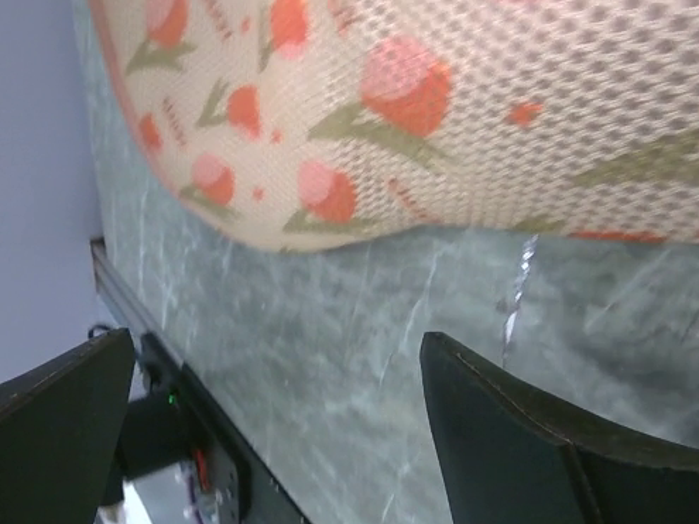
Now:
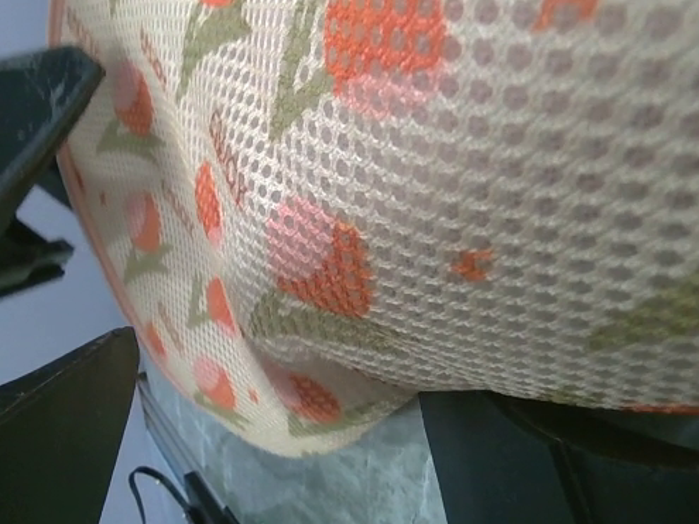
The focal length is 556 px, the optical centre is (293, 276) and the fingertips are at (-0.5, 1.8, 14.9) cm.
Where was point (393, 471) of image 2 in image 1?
[379, 316]
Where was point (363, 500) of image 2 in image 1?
[342, 344]
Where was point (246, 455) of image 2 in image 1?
[218, 311]
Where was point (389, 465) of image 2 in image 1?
[376, 311]
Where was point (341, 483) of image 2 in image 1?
[321, 331]
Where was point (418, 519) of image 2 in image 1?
[396, 355]
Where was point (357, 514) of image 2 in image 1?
[334, 357]
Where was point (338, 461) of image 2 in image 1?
[323, 311]
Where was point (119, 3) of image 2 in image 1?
out of view
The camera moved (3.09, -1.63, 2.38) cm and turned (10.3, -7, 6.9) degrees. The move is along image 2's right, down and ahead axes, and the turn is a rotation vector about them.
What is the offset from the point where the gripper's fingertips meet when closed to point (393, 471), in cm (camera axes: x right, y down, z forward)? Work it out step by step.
Same point in image 1: (379, 316)
Lens distortion: small
With the camera's turn undone = (379, 316) rotated by (-10.3, 7, -6.9) degrees = (465, 406)
Disparity in x = 465 - 393 = 72 px
Pixels from centre = 465 - 293 = 172 px
Depth = (focal length * move right - pixels from centre * move ahead) / disparity = (556 * 3.09 - 172 * 2.38) / 72 = (1718.04 - 409.36) / 72 = 1308.68 / 72 = 18.2 cm
Right of the camera = (x - centre x) * depth / focal length = (393 - 293) * 18.2 / 556 = 3.3 cm
Down from the camera = (y - centre y) * depth / focal length = (471 - 276) * 18.2 / 556 = 6.4 cm
From the fingertips = (right, down, depth) - fingertips = (3.3, 6.4, 18.2) - (-0.5, 1.8, 14.9) = (3.8, 4.6, 3.3) cm
Between the fingers? no
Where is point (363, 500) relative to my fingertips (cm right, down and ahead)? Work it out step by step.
Same point in image 1: (342, 344)
Lens distortion: small
With the camera's turn undone = (342, 344) rotated by (-10.3, 7, -6.9) degrees = (429, 440)
Disparity in x = 429 - 363 = 66 px
Pixels from centre = 429 - 293 = 136 px
Depth = (focal length * move right - pixels from centre * move ahead) / disparity = (556 * 3.09 - 136 * 2.38) / 66 = (1718.04 - 323.68) / 66 = 1394.36 / 66 = 21.1 cm
Right of the camera = (x - centre x) * depth / focal length = (363 - 293) * 21.1 / 556 = 2.7 cm
Down from the camera = (y - centre y) * depth / focal length = (500 - 276) * 21.1 / 556 = 8.5 cm
From the fingertips = (right, down, depth) - fingertips = (2.7, 8.5, 21.1) - (-0.5, 1.8, 14.9) = (3.2, 6.7, 6.2) cm
Between the fingers? no
